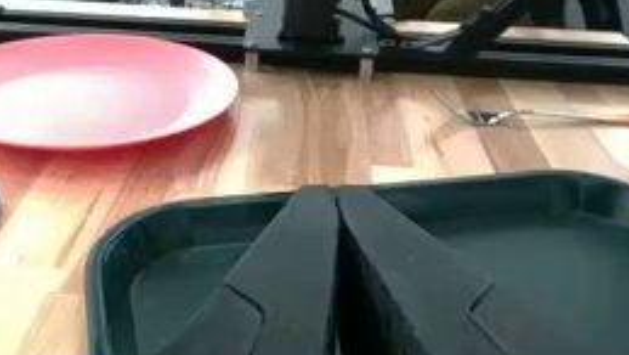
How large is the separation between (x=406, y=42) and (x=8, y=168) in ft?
1.33

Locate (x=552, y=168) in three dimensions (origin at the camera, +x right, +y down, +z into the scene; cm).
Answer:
(17.2, -0.8, 58.4)

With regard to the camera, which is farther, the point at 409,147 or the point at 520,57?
the point at 520,57

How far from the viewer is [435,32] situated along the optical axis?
0.82 metres

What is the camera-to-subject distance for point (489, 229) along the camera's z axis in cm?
50.3

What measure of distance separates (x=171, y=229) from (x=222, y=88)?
222 millimetres

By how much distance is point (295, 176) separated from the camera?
54.9cm

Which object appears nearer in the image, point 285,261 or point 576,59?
point 285,261

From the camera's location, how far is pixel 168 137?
0.59 meters

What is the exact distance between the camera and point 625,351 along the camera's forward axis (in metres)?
0.41

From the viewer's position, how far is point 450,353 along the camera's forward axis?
0.216 feet

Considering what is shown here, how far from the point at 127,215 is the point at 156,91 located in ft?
0.68

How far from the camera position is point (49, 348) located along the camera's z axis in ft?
1.22

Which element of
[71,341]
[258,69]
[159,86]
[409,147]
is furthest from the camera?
[258,69]

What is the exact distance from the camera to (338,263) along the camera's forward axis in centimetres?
8.6

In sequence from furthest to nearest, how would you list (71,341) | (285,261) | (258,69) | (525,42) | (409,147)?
(525,42) → (258,69) → (409,147) → (71,341) → (285,261)

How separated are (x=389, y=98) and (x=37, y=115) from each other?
297 mm

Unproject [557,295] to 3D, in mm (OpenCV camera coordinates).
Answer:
(130, 62, 442)

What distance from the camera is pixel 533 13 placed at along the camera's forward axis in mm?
836

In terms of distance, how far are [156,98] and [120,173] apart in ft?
0.44

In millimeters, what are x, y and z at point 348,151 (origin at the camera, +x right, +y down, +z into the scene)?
(24, -20, 587)

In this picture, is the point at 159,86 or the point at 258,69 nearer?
the point at 159,86

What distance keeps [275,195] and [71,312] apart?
0.14 m
